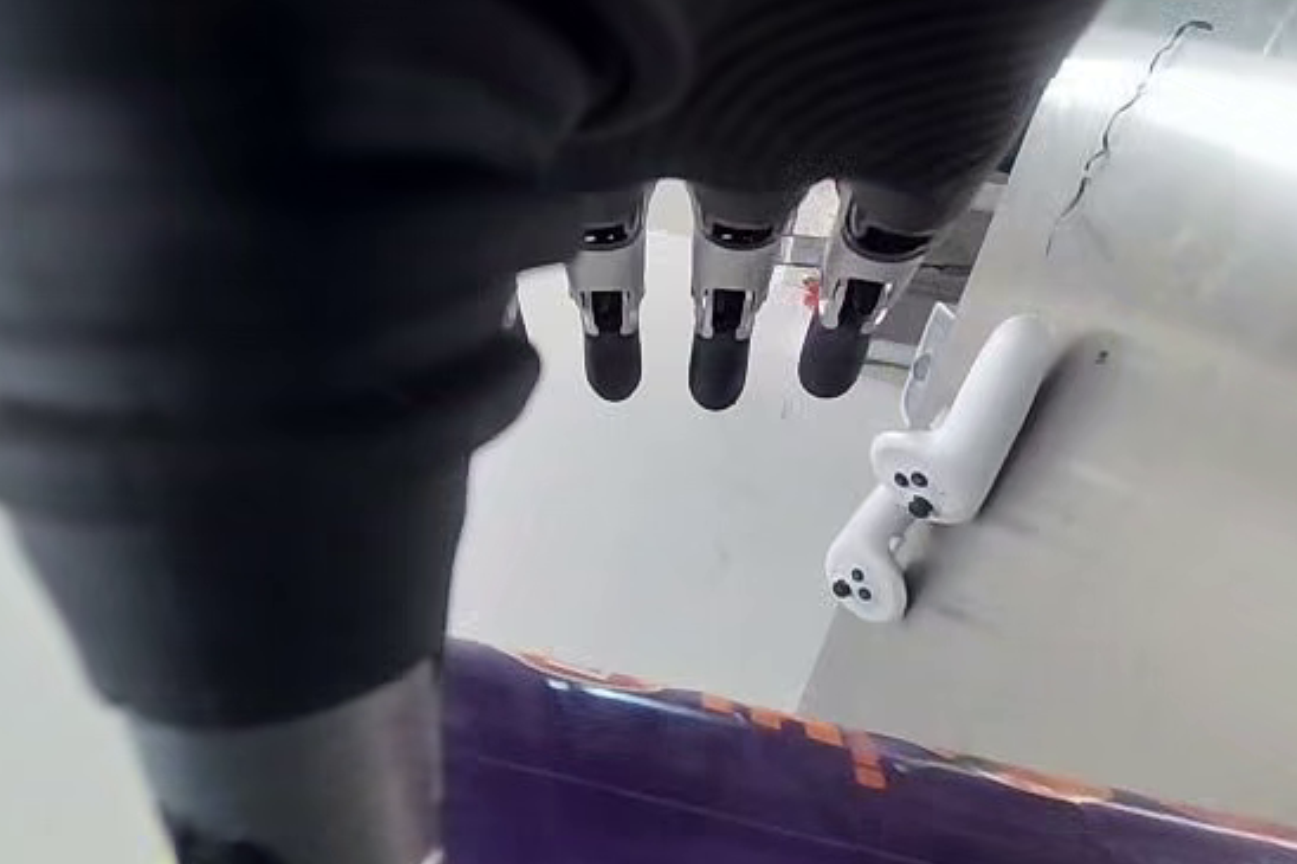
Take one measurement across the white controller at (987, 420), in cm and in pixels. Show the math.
Physical size ≈ 12.5 cm
Endpoints: (898, 501), (1052, 361)
Apparent size = √((1052 - 898)² + (501 - 361)²) = 208 px
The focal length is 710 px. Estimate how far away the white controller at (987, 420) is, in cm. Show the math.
Distance = focal length · physical size / apparent size = 710 · 12.5 / 208 = 42.7 cm
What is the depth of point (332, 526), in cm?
5.8
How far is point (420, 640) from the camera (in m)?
0.069
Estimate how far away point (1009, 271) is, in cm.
47.0
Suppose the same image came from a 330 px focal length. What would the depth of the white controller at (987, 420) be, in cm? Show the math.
Distance = focal length · physical size / apparent size = 330 · 12.5 / 208 = 19.8 cm
